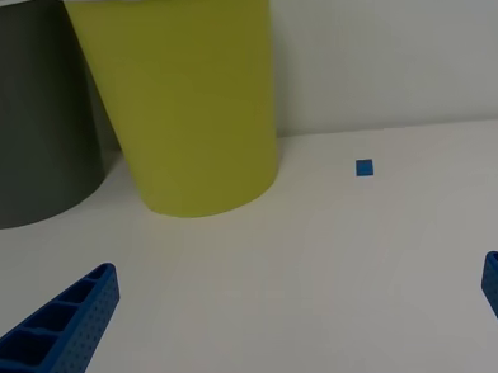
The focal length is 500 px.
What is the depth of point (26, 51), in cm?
50.5
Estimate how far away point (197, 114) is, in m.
0.47
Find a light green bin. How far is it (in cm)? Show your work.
Pixel: (183, 95)
Edges: (101, 100), (274, 85)
Size in pixels = sqrt((274 - 101)^2 + (100 - 85)^2) = 174 px
Physical size: about 17.5 cm
Depth = focal length * physical size / size in pixels = 500 * 17.5 / 174 = 50.3 cm
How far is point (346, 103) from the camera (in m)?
0.65
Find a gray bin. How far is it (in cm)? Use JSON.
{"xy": [37, 109], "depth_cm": 53.0}
